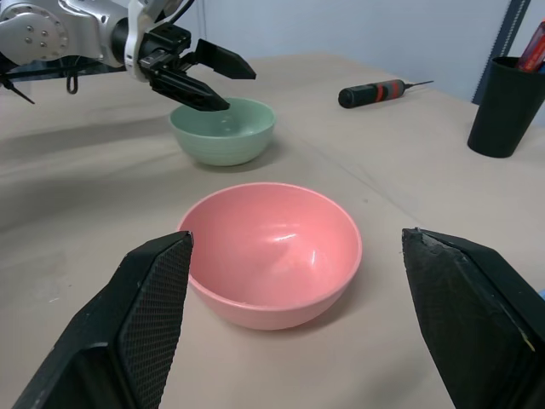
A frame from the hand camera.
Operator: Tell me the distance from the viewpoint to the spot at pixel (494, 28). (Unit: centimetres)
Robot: 82.0 cm.
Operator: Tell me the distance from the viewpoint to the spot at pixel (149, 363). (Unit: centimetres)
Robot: 6.7 cm.
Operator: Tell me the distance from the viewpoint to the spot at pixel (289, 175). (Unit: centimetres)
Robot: 40.2 cm.
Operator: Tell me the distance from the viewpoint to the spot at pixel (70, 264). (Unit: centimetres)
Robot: 28.5 cm.
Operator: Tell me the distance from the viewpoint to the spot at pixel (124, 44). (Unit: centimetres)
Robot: 34.0 cm.
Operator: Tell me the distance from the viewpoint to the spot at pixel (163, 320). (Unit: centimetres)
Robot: 7.5 cm.
